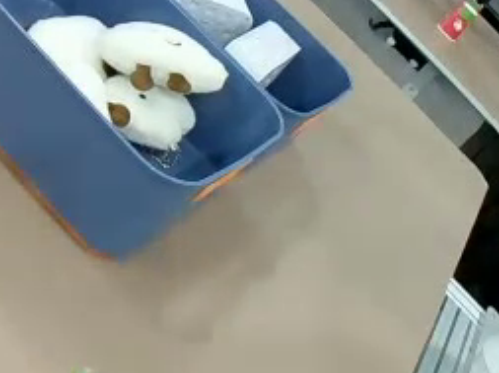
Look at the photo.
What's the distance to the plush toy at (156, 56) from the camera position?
Approximately 53.3 cm.
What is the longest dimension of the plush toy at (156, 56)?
Approximately 9.7 cm.
